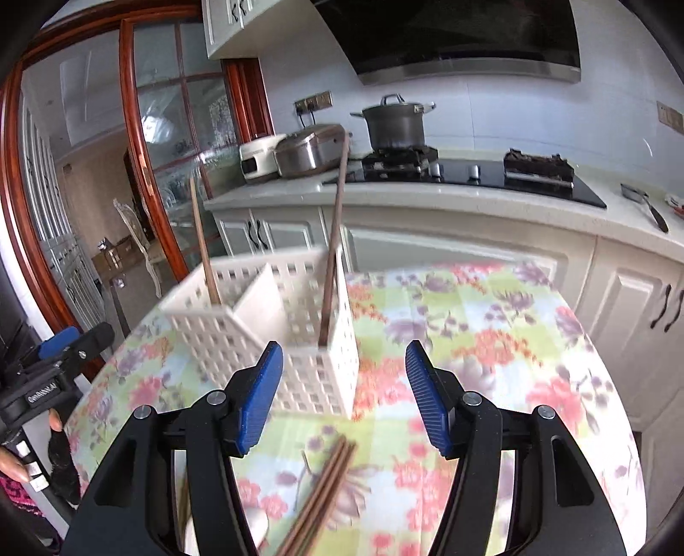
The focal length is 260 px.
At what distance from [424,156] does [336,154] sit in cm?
44.5

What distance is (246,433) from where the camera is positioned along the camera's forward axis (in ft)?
0.209

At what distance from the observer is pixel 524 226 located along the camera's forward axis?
0.447 meters

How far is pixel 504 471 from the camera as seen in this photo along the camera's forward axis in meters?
0.151

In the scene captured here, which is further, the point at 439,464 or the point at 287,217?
the point at 287,217

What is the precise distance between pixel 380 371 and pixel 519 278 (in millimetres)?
289

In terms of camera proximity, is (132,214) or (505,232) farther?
(132,214)

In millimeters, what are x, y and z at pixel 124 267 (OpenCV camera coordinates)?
(-3951, -267, 3527)

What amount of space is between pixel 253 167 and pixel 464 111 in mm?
992

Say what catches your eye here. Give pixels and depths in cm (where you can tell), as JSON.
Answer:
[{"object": "white perforated utensil holder", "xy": [275, 335]}, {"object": "floral tablecloth", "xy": [492, 342], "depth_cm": 28.0}, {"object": "kitchen counter", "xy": [428, 193], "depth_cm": 53.4}]

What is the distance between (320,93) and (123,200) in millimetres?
5502

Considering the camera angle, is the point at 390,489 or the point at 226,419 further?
the point at 390,489

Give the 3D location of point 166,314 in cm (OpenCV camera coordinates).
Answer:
(-15.1, 2.7, 18.7)

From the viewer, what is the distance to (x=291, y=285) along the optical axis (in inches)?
9.73

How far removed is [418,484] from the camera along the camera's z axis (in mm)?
166

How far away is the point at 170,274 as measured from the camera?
265.2 centimetres

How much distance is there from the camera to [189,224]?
129.5 cm

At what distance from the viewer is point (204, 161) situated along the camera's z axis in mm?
1270
